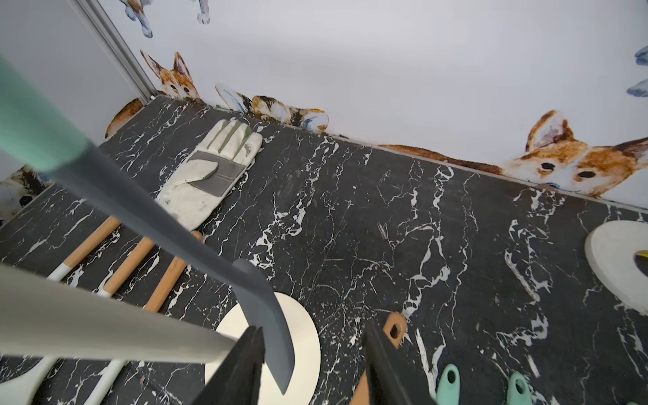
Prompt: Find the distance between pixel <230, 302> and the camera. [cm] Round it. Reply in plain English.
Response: 30 cm or so.

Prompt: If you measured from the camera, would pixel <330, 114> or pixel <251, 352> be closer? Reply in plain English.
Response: Pixel <251, 352> is nearer the lens.

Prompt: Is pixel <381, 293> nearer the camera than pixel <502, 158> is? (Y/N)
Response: Y

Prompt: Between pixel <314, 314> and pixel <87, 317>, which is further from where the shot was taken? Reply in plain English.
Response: Pixel <314, 314>.

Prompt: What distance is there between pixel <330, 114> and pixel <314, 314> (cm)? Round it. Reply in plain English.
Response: Roughly 34 cm in a straight line.

